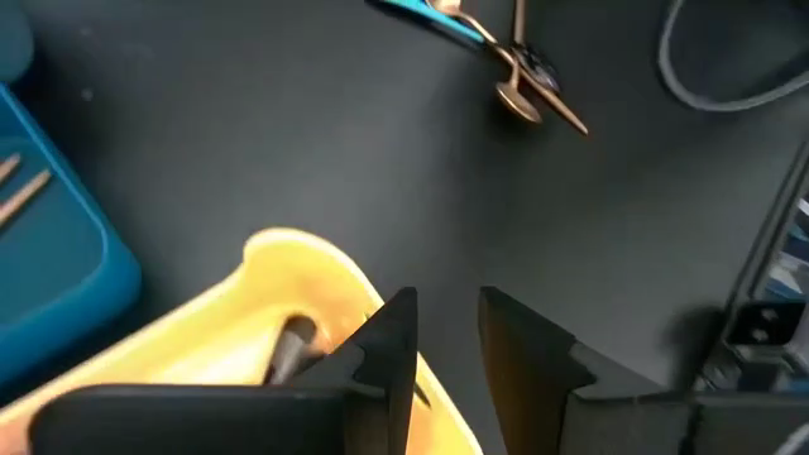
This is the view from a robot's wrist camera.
To aim at the yellow bin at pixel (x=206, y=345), where should the TCP go, across and up or down?
113 millimeters to the left, 70 millimeters down

Along the gripper's axis, how far is the yellow bin ahead of the jaws?
78 millimeters

